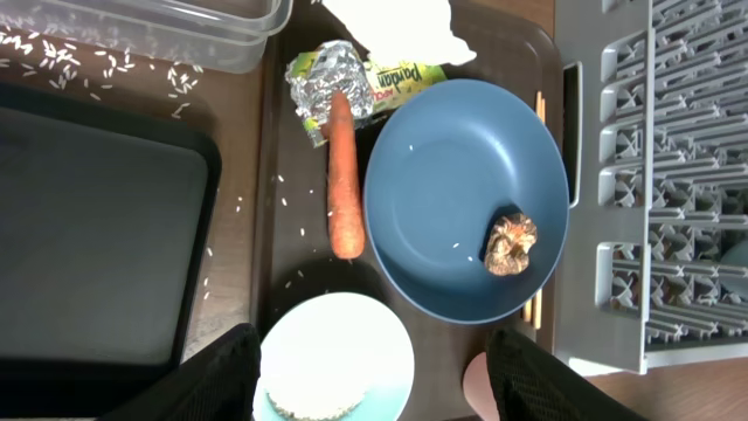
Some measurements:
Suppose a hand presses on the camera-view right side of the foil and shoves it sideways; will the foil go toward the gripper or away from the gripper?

away from the gripper

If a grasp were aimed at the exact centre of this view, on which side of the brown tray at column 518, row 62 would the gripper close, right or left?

left

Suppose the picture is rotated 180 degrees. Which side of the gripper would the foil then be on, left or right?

right

